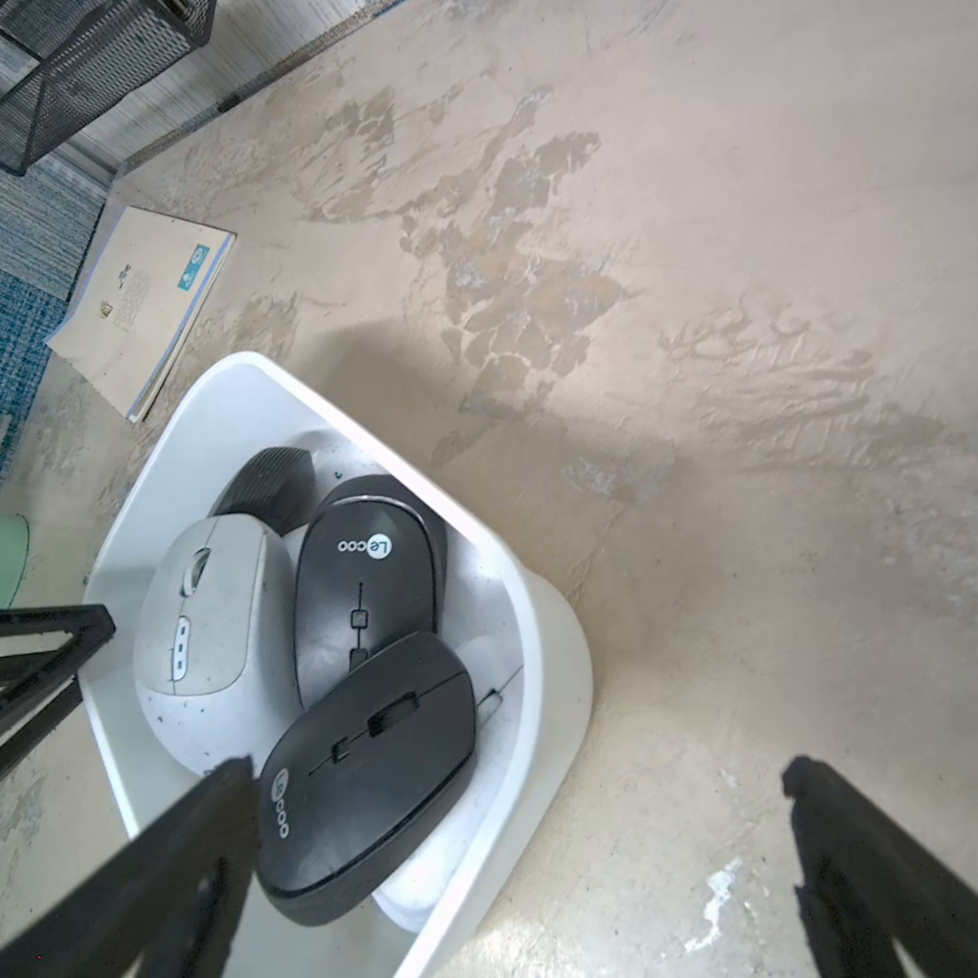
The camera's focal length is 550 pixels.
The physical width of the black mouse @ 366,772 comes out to 56 mm.
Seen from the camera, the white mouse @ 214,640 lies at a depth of 219 mm.
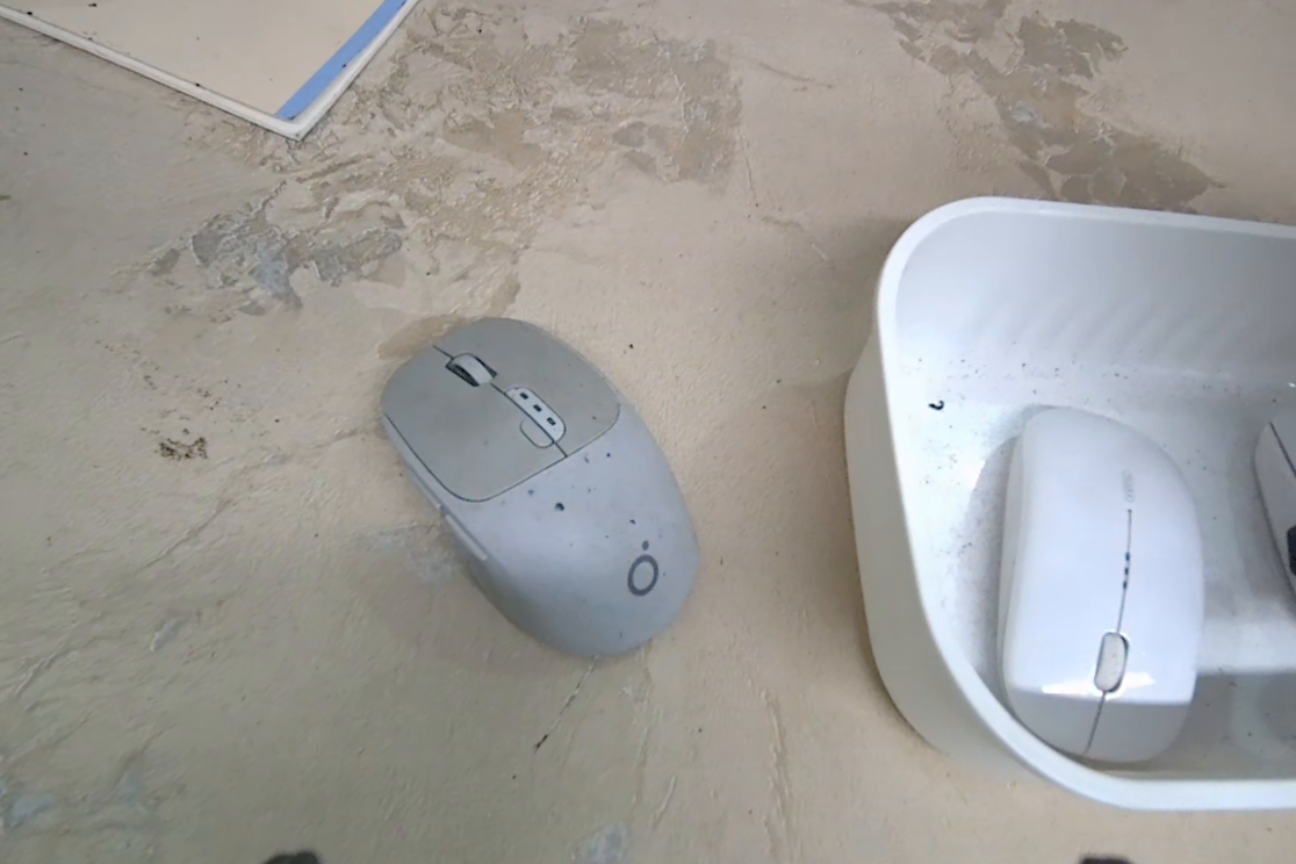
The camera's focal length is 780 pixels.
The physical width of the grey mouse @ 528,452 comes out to 59 mm.
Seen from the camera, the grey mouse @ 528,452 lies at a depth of 208 mm.
